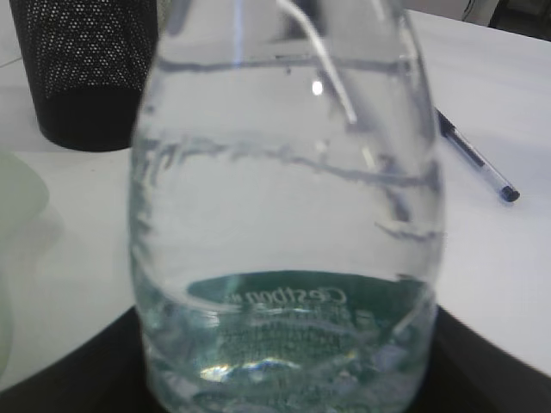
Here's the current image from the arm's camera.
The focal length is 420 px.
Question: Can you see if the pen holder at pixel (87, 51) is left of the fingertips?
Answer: Yes

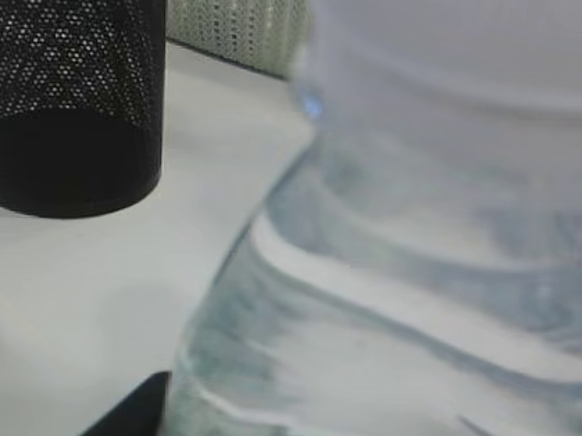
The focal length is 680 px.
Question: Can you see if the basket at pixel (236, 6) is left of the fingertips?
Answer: Yes

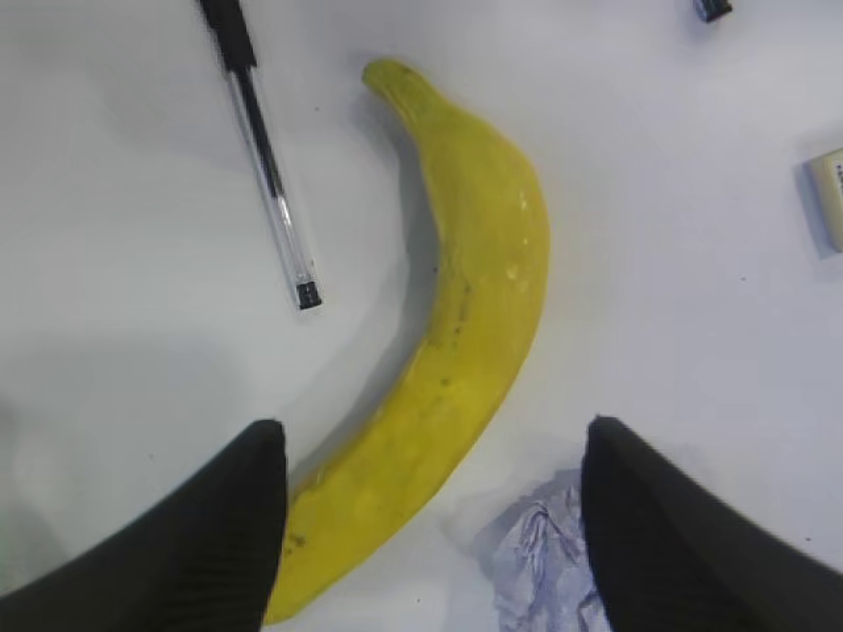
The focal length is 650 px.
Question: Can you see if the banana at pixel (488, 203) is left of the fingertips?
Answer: No

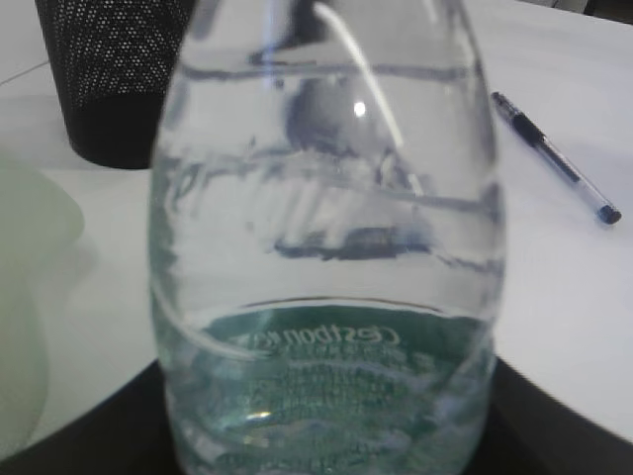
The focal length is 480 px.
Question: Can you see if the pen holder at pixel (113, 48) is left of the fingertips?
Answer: Yes

